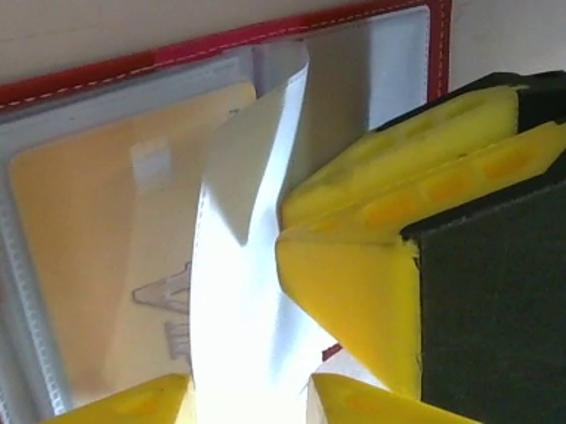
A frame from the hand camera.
Work out how the tool tip must move in its own frame to touch the tan-gold credit card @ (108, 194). Tell me briefly. -> 27mm to the left, 23mm up and 29mm forward.
